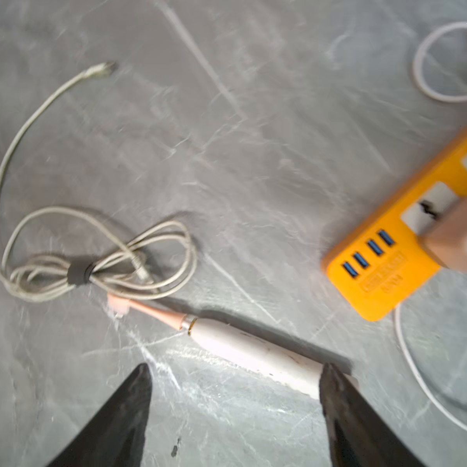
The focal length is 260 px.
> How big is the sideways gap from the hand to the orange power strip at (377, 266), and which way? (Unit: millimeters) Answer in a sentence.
For the fingers to line up with the orange power strip, the hand should shift 97 millimetres to the right.
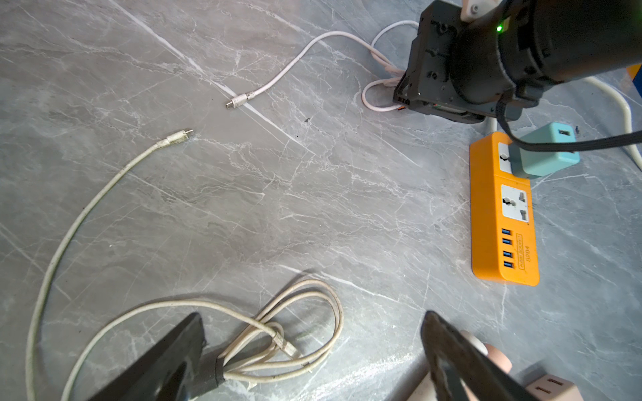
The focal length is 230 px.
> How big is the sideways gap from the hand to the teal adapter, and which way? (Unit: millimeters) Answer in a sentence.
For the fingers to line up with the teal adapter, the hand should shift 228 millimetres to the right.
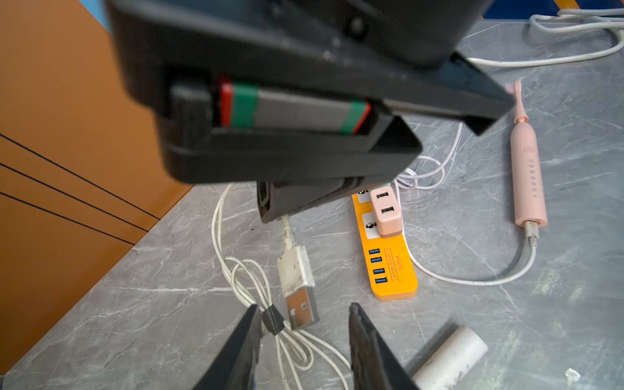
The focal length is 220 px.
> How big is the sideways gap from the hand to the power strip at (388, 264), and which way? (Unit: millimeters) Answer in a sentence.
For the fingers to line up with the power strip, the hand should shift 95 millimetres to the right.
